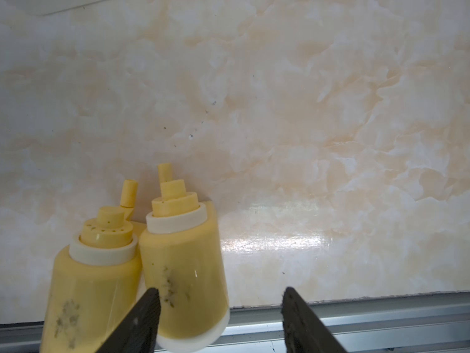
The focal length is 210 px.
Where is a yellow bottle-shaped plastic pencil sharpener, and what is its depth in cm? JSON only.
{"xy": [180, 241], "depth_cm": 10.7}
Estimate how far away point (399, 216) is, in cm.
20.2
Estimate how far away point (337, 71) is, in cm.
18.3
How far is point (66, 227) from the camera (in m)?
0.181
